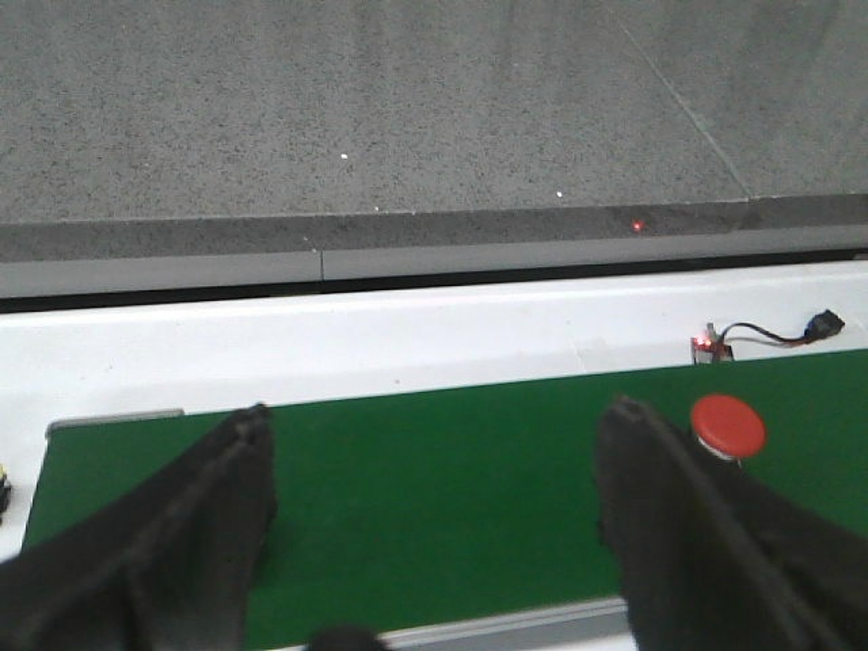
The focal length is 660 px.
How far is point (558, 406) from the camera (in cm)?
44.3
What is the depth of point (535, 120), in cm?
64.2
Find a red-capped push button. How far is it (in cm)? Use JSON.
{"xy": [724, 421], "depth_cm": 42.8}
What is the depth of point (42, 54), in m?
0.64
